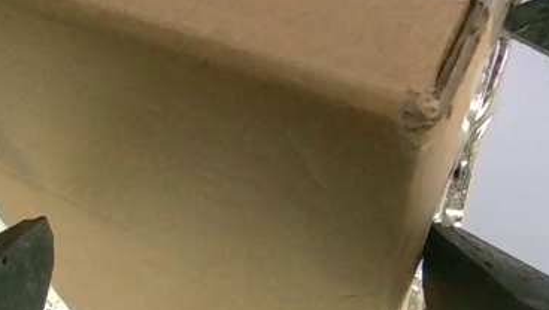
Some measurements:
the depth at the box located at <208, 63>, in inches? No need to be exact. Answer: 3 in
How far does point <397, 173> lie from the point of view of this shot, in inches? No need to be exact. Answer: 3 in
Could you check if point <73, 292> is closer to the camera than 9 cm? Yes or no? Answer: No
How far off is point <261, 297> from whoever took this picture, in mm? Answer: 137 mm
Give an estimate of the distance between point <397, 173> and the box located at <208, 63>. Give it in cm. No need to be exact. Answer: 3 cm
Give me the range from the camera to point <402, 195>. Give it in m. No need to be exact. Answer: 0.09 m
